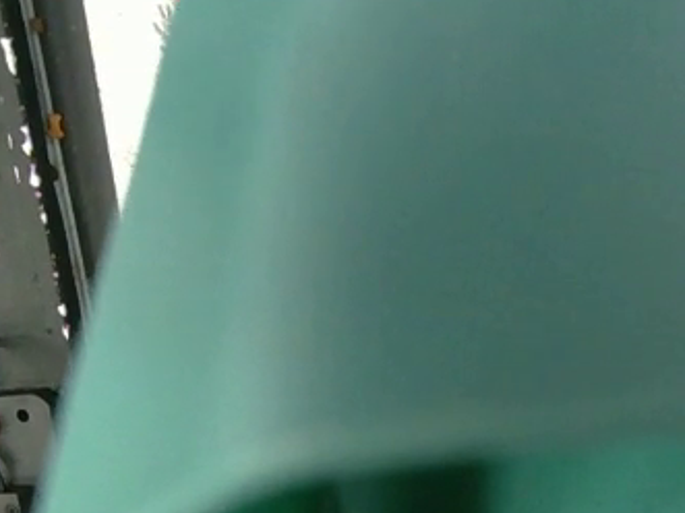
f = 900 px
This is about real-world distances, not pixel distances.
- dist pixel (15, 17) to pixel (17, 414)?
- 6.8 inches
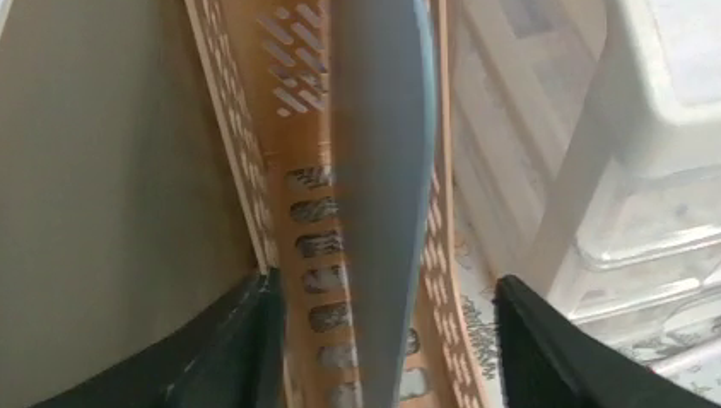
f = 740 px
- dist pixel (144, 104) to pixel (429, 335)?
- 9.3 inches
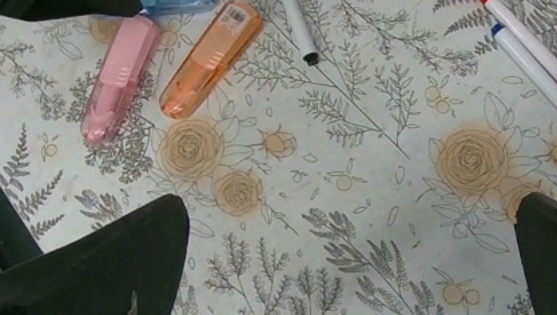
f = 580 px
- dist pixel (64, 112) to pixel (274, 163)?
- 5.6 inches
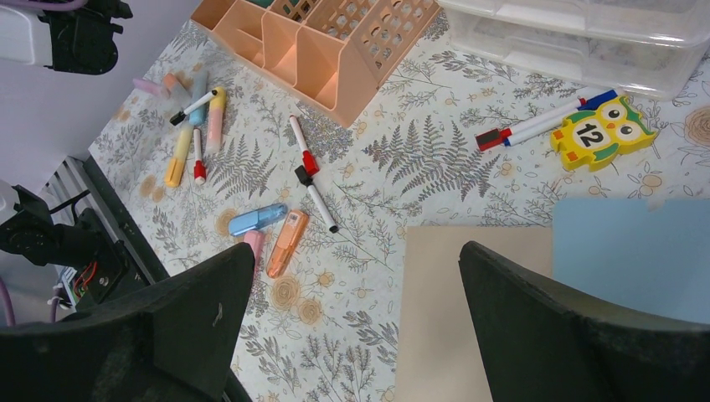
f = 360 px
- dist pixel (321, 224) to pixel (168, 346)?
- 13.7 inches
